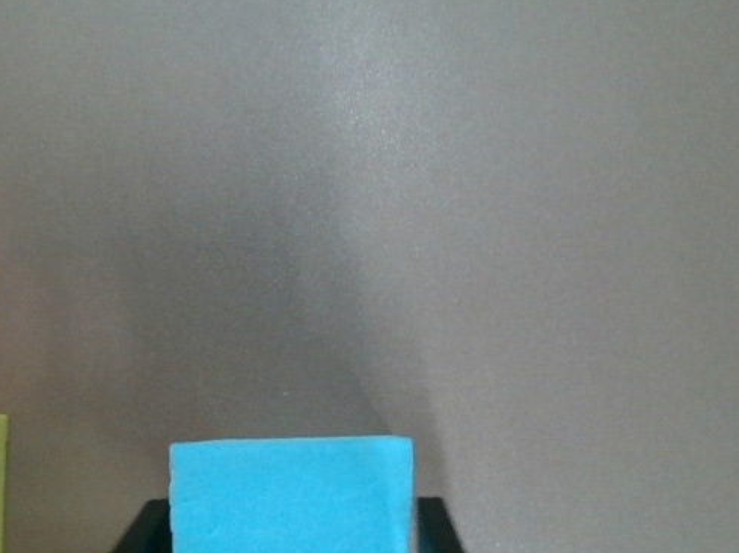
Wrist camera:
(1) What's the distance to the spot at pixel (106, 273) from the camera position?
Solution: The spot at pixel (106, 273) has a depth from the camera of 20.4cm.
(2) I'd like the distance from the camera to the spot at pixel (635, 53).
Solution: The picture puts the spot at pixel (635, 53) at a depth of 23.7cm.
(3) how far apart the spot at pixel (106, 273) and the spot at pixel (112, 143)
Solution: The 3D distance between the spot at pixel (106, 273) and the spot at pixel (112, 143) comes to 5.1cm.
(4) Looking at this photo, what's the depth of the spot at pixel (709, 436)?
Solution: From where the picture was taken, the spot at pixel (709, 436) is about 19.9cm away.
